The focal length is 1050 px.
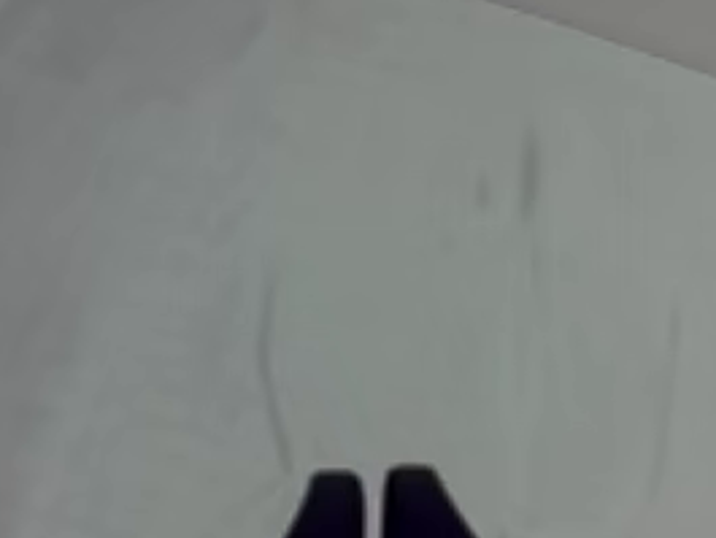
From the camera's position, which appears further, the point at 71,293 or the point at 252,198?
the point at 252,198

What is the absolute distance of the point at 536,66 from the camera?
617 mm

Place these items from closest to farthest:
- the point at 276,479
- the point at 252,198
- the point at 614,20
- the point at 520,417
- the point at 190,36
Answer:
the point at 276,479, the point at 520,417, the point at 252,198, the point at 190,36, the point at 614,20

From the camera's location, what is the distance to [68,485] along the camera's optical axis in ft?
1.067

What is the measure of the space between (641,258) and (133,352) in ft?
0.833

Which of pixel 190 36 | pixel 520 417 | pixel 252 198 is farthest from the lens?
pixel 190 36

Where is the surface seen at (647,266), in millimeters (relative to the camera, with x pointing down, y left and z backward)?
(-2, -139, -492)

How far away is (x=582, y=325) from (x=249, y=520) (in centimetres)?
18.4

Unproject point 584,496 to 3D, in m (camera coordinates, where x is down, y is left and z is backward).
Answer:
(0.084, -0.084, -0.377)

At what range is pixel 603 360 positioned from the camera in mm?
432

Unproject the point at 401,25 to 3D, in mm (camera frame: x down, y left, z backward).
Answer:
(-145, -26, -611)

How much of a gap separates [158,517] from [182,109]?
229 mm

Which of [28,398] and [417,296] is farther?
[417,296]

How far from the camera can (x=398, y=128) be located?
52.5 centimetres

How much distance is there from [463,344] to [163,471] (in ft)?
0.453

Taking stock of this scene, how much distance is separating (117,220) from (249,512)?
14.9 cm

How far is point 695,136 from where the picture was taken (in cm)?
60.5

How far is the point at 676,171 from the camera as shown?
1.867 feet

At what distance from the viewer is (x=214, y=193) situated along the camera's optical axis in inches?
17.71

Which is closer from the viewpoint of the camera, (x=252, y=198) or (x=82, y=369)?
(x=82, y=369)

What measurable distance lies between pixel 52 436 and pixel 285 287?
4.67 inches

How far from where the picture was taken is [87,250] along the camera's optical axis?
0.406 metres

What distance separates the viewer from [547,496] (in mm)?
373
